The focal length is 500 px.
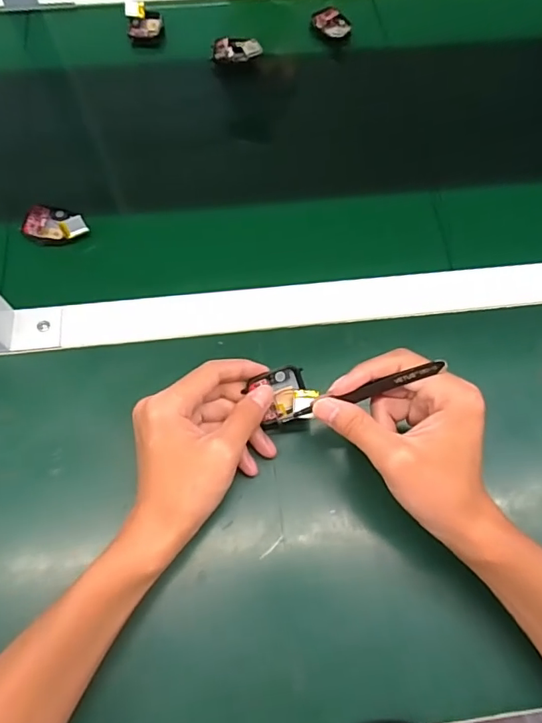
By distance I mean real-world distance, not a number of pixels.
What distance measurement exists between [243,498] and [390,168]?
1.136 metres

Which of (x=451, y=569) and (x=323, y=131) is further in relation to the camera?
(x=323, y=131)

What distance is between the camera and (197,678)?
1.123 feet

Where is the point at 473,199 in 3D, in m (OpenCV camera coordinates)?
(0.515, -0.411, 1.279)

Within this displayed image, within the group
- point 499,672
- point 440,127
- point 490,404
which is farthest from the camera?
point 440,127

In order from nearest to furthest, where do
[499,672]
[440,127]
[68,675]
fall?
[68,675], [499,672], [440,127]

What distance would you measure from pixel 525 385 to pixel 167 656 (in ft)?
1.122

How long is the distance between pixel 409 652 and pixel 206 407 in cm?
22.2

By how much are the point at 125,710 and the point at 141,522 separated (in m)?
0.127

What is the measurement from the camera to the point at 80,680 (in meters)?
0.309

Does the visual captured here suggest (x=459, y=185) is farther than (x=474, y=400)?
Yes

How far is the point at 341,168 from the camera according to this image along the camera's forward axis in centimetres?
130.7

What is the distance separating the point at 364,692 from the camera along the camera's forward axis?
13.25 inches

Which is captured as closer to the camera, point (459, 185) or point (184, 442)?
point (184, 442)

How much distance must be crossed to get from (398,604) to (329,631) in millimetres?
53

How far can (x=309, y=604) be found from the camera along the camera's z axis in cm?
35.7

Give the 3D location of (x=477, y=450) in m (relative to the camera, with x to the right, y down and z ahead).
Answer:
(0.127, 0.055, 0.311)

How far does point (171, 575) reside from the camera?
0.366m

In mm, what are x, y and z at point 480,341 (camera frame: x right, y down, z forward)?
(179, -17, 429)

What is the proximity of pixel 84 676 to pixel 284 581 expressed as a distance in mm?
140

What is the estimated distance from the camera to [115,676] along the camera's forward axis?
13.20 inches

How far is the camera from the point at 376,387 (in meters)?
0.326

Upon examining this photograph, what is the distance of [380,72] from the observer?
1.173m
